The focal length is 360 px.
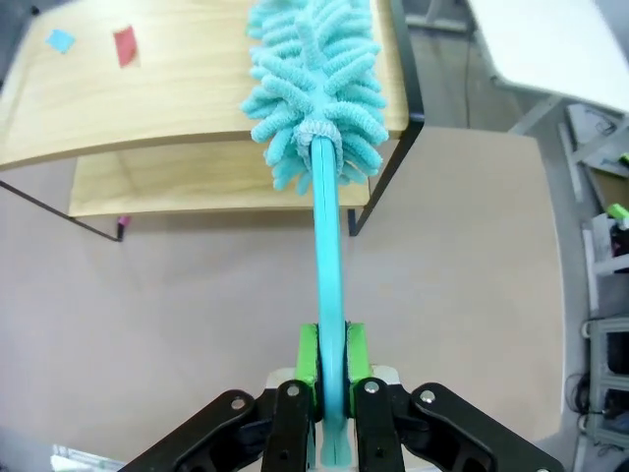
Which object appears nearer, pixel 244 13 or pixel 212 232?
pixel 244 13

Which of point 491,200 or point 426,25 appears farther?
point 426,25

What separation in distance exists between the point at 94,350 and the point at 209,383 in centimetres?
21.8

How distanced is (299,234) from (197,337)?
0.232 m

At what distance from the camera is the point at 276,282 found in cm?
55.0

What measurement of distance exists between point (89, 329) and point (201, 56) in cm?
50.7

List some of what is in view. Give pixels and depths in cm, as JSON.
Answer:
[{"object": "blue duster", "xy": [320, 88], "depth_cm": 14.0}]

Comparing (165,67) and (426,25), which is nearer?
(165,67)

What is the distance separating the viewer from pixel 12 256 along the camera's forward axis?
1.739 ft

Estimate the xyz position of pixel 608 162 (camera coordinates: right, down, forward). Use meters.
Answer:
(1.665, -0.457, 1.541)

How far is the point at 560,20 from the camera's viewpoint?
73.5 cm

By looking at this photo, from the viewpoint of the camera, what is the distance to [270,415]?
0.099 meters

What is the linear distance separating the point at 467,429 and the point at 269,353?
0.475m

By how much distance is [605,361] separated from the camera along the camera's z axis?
1.247 metres

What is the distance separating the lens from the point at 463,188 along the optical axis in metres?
0.597

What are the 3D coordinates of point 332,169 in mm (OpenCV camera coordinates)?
(5, -28, 135)

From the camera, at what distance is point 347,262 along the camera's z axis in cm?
56.1

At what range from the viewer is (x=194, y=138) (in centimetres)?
23.2
